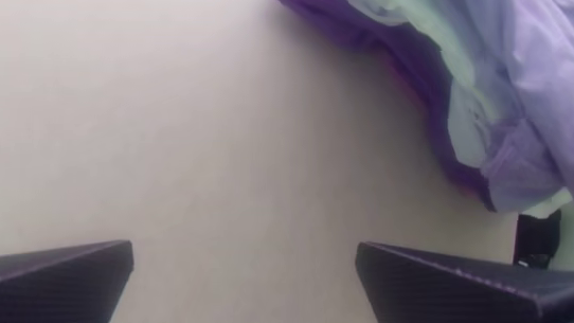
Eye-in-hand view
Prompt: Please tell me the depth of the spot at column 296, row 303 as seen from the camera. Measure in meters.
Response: 0.227 m

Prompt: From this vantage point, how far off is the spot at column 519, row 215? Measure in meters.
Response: 0.313 m

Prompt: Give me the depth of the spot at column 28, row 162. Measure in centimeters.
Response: 19.3 cm

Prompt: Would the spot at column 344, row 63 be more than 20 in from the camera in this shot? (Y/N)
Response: N

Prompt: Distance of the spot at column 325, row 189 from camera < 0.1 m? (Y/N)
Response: N

